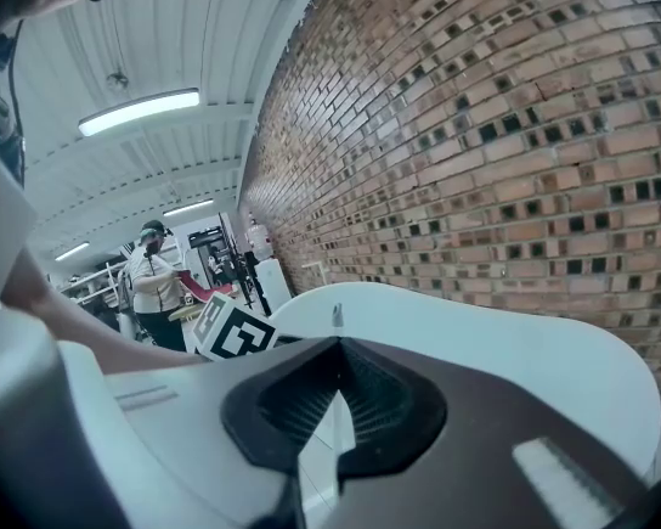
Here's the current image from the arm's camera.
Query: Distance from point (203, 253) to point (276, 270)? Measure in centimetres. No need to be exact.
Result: 352 centimetres
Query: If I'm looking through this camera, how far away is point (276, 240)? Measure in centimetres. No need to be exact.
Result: 241 centimetres
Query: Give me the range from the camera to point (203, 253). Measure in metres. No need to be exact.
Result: 4.41 metres
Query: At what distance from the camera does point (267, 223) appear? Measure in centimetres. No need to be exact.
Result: 250 centimetres
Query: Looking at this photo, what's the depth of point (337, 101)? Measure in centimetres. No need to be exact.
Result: 72 centimetres
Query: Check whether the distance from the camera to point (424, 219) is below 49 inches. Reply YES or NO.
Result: YES
